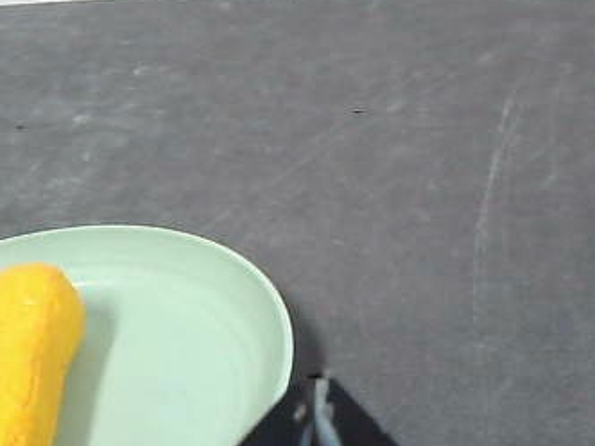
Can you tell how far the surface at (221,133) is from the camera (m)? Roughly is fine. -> 0.51 meters
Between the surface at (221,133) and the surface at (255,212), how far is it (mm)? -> 104 millimeters
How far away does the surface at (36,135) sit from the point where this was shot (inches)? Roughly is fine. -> 21 inches
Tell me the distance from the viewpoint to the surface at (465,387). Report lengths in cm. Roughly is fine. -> 30 centimeters
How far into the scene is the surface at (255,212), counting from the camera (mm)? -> 421 millimeters
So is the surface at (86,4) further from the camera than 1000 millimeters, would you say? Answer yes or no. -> no
